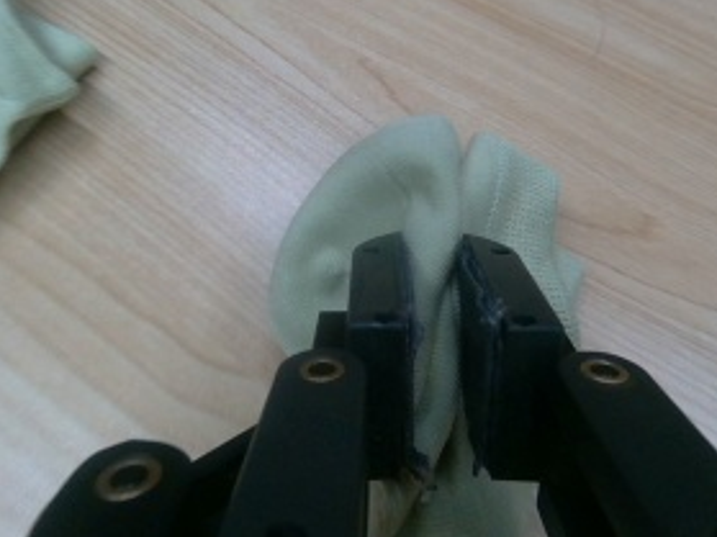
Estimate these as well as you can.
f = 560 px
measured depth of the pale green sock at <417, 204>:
93 mm
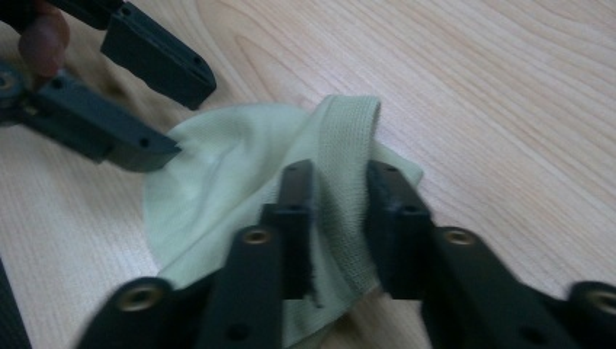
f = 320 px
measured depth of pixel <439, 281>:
64 mm
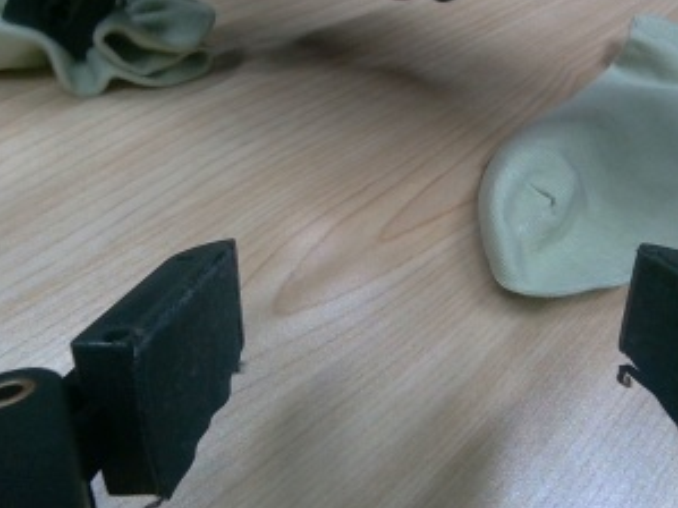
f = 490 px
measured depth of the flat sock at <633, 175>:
172 mm
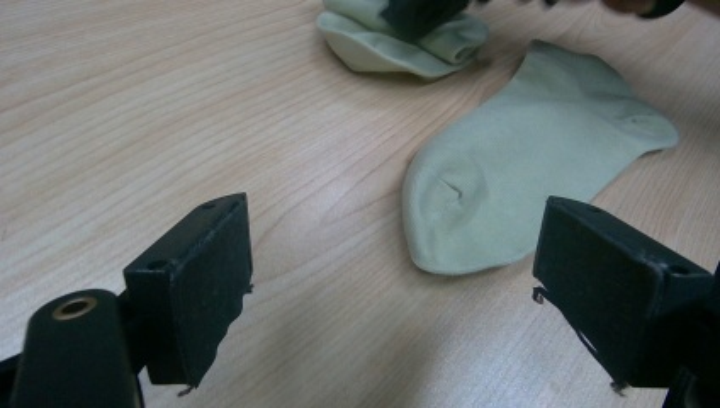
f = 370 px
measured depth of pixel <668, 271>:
62 mm
